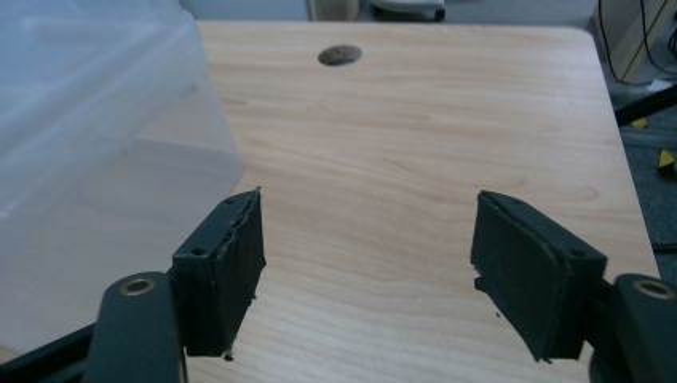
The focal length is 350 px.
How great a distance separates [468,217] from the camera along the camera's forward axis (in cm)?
21.8

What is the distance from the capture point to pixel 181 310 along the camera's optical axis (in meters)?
0.068

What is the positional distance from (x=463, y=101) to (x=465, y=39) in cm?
12.0

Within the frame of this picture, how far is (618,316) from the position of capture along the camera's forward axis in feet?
0.198

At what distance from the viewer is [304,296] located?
196 mm

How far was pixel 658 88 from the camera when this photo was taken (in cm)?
119.6

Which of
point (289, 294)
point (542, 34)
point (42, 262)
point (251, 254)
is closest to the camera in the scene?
point (251, 254)

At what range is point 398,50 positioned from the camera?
381 mm

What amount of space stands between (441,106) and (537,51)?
0.435 feet

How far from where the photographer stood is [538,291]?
0.073 meters

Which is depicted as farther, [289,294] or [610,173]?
[610,173]

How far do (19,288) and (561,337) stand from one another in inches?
7.75

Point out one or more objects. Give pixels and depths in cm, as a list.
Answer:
- box (96, 120): 15.1 cm

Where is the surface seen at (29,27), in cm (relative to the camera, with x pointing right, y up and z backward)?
(-12.5, 6.6, -14.1)

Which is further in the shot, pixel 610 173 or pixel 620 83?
pixel 620 83

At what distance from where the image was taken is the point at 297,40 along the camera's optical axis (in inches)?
16.83

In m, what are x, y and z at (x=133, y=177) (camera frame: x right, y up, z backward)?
(-0.109, 0.007, -0.183)

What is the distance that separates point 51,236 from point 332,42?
1.142 feet
